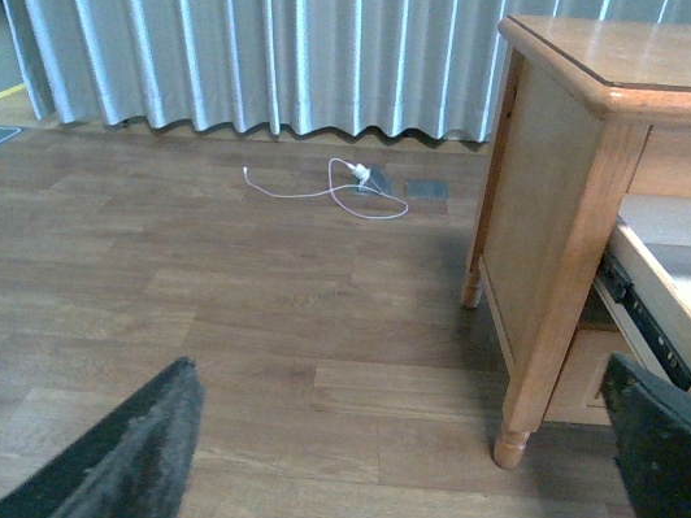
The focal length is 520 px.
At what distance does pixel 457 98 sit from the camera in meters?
1.77

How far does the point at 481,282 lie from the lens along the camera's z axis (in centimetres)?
97.4

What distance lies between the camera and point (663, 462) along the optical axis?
8.0 centimetres

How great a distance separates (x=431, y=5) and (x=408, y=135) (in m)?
0.43

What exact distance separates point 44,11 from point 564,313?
177.7 cm

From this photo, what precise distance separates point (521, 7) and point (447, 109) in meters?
0.37

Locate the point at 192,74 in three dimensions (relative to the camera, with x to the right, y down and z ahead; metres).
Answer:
(-0.485, -0.586, 1.659)

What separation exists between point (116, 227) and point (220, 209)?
0.826ft

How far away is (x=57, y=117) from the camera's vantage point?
1864 millimetres

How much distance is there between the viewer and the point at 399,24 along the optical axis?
5.224ft

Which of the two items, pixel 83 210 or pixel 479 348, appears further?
pixel 83 210

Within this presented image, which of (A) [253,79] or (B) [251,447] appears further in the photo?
(A) [253,79]

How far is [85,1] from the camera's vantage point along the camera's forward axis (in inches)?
61.57

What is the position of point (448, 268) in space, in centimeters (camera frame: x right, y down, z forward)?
(22.6, 2.0, 113.4)

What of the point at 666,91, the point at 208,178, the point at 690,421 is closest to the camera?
the point at 690,421

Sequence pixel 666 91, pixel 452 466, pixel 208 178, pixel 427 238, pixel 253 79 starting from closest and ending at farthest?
pixel 666 91 < pixel 452 466 < pixel 427 238 < pixel 208 178 < pixel 253 79

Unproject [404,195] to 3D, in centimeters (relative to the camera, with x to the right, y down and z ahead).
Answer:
(16.4, -17.6, 144.4)

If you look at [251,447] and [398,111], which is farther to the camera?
[398,111]

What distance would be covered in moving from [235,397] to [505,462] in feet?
1.33

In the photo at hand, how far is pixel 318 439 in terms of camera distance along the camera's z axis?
2.398 feet

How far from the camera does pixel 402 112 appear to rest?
5.796 feet

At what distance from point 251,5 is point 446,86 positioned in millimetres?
656

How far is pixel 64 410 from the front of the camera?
763 millimetres
